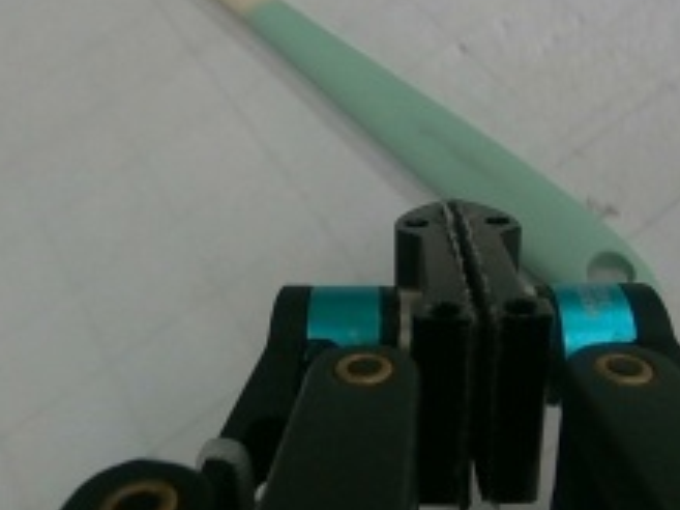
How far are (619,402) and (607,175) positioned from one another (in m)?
0.072

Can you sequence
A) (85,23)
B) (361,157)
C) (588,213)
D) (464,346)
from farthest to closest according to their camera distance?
1. (85,23)
2. (361,157)
3. (588,213)
4. (464,346)

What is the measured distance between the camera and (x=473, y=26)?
14.7 cm

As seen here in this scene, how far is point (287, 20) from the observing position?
159 millimetres

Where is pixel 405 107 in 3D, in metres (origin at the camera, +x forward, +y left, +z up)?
(0.140, -0.014, 0.031)

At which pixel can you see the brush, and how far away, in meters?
(377, 82), 0.145 meters

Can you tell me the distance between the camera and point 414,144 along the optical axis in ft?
0.446

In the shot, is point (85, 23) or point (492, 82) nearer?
point (492, 82)

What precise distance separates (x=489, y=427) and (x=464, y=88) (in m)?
0.082

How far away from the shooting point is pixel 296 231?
0.440ft

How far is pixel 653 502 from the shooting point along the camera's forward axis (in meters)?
0.052

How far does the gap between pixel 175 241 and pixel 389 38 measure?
65mm

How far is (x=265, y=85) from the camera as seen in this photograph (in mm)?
153

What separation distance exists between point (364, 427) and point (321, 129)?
3.68 inches

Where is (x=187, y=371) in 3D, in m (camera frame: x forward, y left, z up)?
(0.127, 0.028, -0.021)

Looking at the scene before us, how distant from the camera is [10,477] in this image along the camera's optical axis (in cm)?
12.6

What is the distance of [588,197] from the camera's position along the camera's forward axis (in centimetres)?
12.1

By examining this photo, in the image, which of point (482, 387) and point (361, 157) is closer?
point (482, 387)
